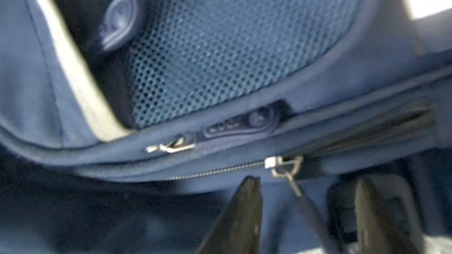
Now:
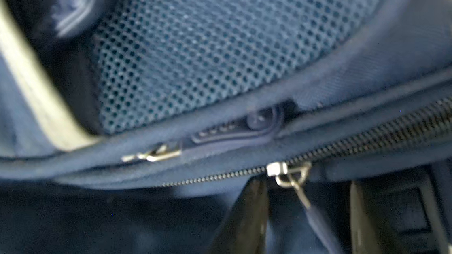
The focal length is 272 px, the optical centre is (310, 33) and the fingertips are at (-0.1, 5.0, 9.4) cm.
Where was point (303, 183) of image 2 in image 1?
[296, 175]
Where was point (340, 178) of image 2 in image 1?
[327, 169]
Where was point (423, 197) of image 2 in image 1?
[400, 191]
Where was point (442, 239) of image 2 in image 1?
[416, 228]
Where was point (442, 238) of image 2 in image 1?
[416, 227]
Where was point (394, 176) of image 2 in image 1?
[372, 168]
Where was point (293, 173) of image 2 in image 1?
[287, 165]
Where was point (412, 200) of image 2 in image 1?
[390, 193]
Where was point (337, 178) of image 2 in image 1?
[324, 169]
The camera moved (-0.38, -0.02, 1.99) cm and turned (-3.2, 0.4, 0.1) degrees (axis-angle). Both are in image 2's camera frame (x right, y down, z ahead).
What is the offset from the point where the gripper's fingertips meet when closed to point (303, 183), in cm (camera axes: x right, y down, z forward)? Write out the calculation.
In image 1: (296, 175)
Lens distortion: small
With the camera's turn undone = (296, 175) rotated by (3.2, -0.4, -0.1) degrees = (295, 156)
Disparity in y = 156 - 183 = -27 px
Pixels from centre = 156 - 33 = 123 px
Depth = (focal length · move down - pixels from centre · move ahead) / disparity = (272 · (-0.02) - 123 · 1.99) / (-27) = (-5.44 - 244.77) / (-27) = -250.21 / (-27) = 9.3 cm
Right of the camera ≈ -0.2 cm
Down from the camera ≈ 4.8 cm
From the fingertips = (right, down, depth) - fingertips = (-0.2, 4.8, 9.3) - (-0.1, 5.0, 9.4) = (-0.1, -0.2, -0.1) cm
Between the fingers? yes
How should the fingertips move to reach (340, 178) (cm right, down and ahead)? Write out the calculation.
In image 1: (327, 169)
Lens distortion: small
With the camera's turn undone = (327, 169) rotated by (3.2, -0.4, -0.1) degrees = (325, 150)
Disparity in y = 150 - 178 = -28 px
Pixels from centre = 150 - 33 = 117 px
Depth = (focal length · move down - pixels from centre · move ahead) / disparity = (272 · (-0.02) - 117 · 1.99) / (-28) = (-5.44 - 232.83) / (-28) = -238.27 / (-28) = 8.5 cm
Right of the camera ≈ 0.9 cm
Down from the camera ≈ 4.2 cm
From the fingertips = (right, down, depth) - fingertips = (0.9, 4.2, 8.5) - (-0.1, 5.0, 9.4) = (1.0, -0.8, -0.9) cm
Between the fingers? maybe
